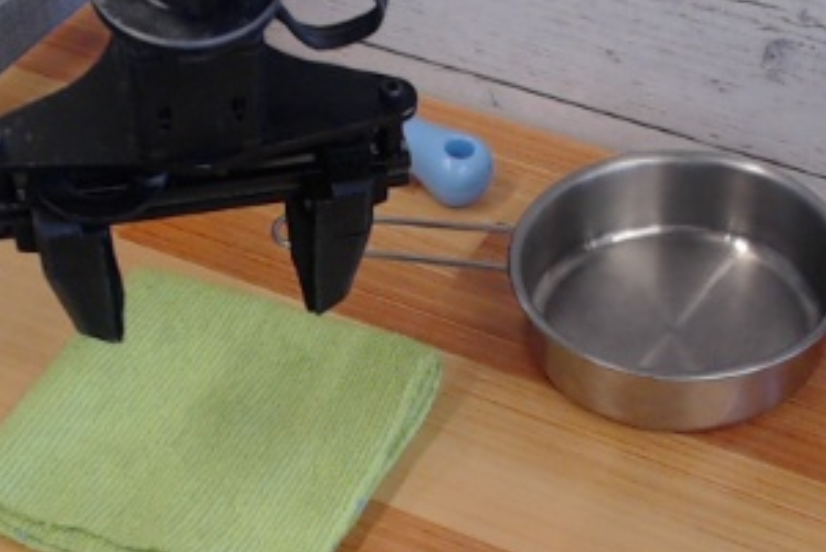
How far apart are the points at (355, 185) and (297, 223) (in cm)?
4.5
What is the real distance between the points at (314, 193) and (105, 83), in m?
0.054
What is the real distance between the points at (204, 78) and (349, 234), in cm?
6.6
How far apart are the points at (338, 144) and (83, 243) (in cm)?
6.4
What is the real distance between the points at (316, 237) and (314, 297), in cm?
2.7
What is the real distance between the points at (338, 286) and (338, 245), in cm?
1.8
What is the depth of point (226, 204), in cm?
40.3
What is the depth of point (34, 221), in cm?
38.0
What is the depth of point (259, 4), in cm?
34.3
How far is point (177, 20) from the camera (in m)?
0.337
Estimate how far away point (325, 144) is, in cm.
39.8
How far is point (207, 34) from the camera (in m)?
0.336
